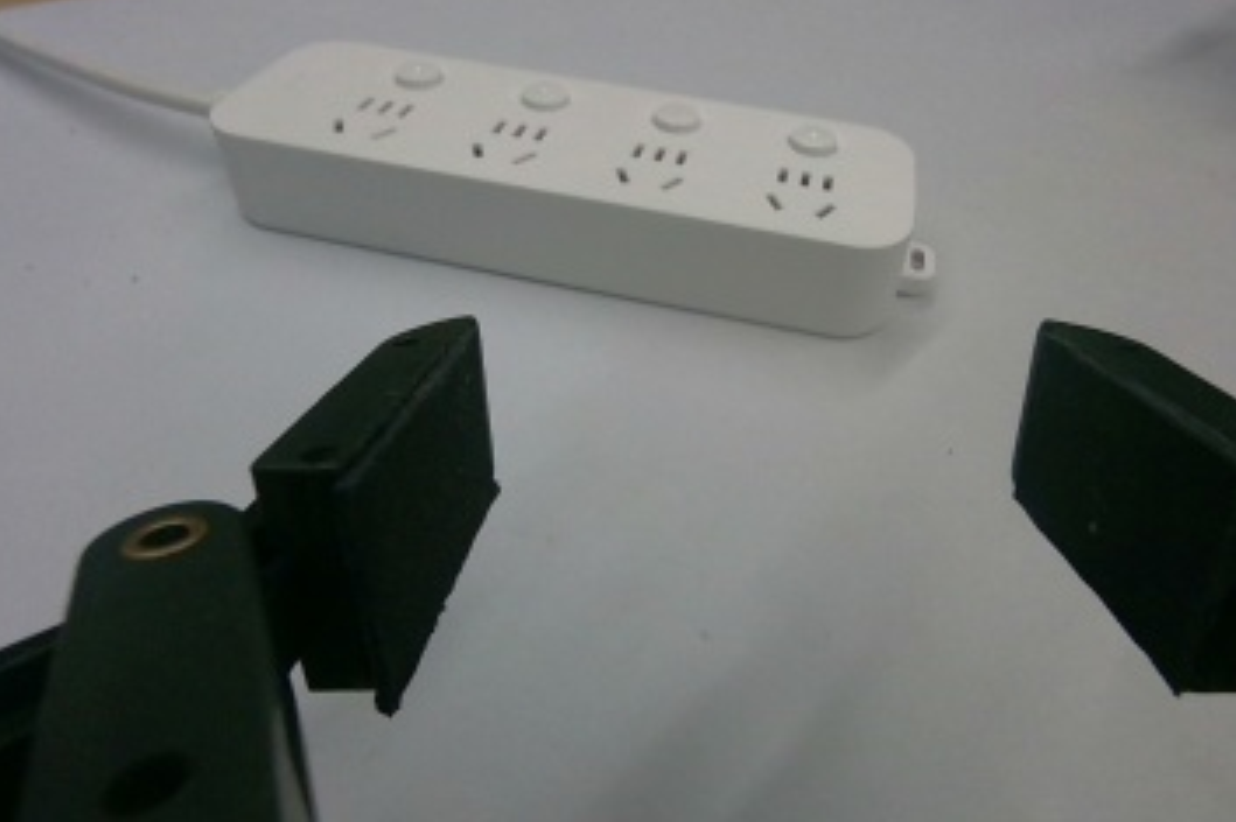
At full length, the power strip measures close to 7.9 inches.
The z-distance from the camera to the button located at 677,117 is 9.1 inches.
The range from the camera to the power strip is 7.9 inches.
